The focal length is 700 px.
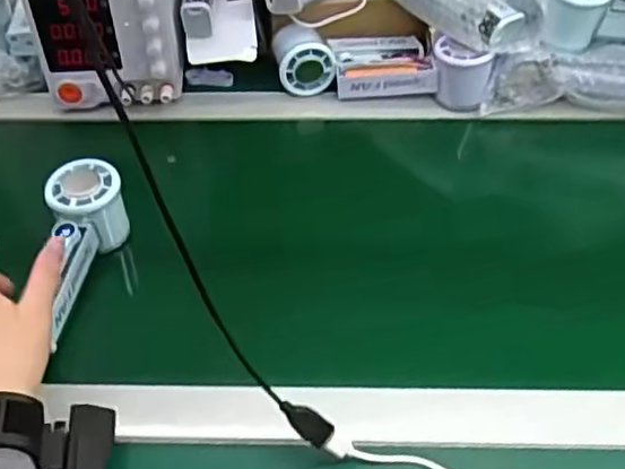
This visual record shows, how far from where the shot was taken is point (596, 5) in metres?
0.632

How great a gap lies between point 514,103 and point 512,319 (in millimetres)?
371

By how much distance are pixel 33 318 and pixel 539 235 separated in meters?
0.663

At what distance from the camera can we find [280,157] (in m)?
0.984

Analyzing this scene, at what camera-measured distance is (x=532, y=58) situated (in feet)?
2.164

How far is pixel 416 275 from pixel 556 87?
0.383 m

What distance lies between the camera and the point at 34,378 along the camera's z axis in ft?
1.382

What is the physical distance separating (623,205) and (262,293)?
19.00 inches

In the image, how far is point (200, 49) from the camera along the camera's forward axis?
2.252 feet

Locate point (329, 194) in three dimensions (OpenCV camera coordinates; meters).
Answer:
(0.024, -0.056, 0.995)

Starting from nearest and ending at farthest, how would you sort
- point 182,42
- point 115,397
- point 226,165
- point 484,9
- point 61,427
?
point 61,427 < point 115,397 < point 484,9 < point 182,42 < point 226,165

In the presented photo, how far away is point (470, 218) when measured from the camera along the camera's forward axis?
0.945 metres

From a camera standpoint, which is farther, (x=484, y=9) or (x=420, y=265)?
(x=420, y=265)

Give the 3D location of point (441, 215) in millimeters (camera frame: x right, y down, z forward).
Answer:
(176, -26, 964)

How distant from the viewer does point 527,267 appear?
0.926m

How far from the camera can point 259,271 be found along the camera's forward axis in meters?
1.003

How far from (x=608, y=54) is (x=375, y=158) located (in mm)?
368

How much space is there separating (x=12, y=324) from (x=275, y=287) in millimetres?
596

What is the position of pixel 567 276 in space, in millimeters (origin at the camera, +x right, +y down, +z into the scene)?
(326, 53, 909)

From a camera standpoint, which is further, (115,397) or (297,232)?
(297,232)

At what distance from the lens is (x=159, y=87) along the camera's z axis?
68.0 cm

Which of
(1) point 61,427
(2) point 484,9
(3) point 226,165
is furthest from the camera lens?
(3) point 226,165

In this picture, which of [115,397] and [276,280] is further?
[276,280]
